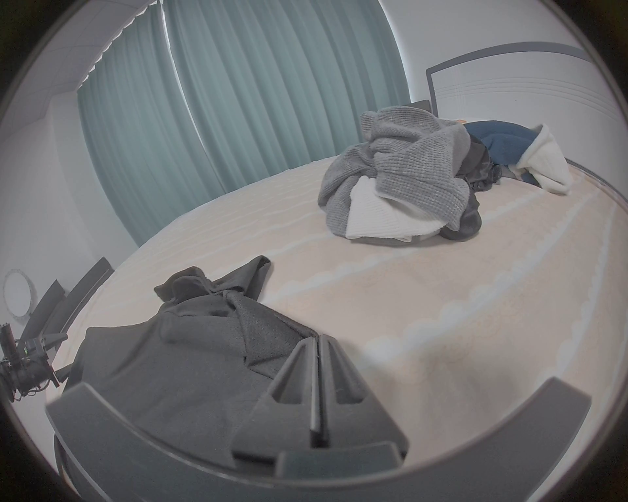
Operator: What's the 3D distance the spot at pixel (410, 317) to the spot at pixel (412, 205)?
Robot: My estimate is 9.2 centimeters.
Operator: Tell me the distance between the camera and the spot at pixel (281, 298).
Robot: Somewhere near 14.9 centimeters.
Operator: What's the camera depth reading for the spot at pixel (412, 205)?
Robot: Maybe 13.1 centimeters.
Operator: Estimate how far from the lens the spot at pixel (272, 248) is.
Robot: 22.9 centimeters, roughly.
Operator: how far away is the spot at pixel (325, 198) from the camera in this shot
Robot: Looks like 27.2 centimeters.
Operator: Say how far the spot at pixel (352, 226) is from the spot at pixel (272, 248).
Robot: 11.3 centimeters or so.
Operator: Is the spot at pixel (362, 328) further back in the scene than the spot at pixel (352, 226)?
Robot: no
